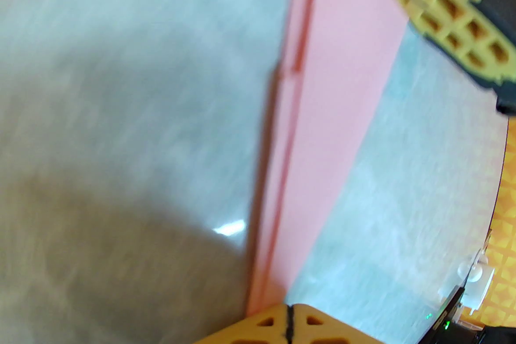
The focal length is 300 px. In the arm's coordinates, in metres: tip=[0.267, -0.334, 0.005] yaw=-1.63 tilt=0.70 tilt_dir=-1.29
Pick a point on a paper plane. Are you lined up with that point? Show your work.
Paper plane: at (334, 104)
Going straight down, the gripper lands at: (264, 302)
Error right in the picture ≈ 0.022 m
Error up in the picture ≈ 0.063 m
Picture right, in the arm's axes = (cos(yaw), sin(yaw)) = (cos(-1.63), sin(-1.63)) = (-0.059, -0.998)
Picture up, in the arm's axes = (-sin(yaw), cos(yaw)) = (0.998, -0.059)
Move = error right × picture right + error up × picture up = 0.022 × (-0.059, -0.998) + 0.063 × (0.998, -0.059) = (0.062, -0.026) m
Target = tip + move = (0.267, -0.334) + (0.062, -0.026) = (0.329, -0.360) m
Length of the move = √(0.062² + (-0.026)²) = 0.067 m
Lined up (within 0.02 m)? 0.067 ≥ 0.02, so no
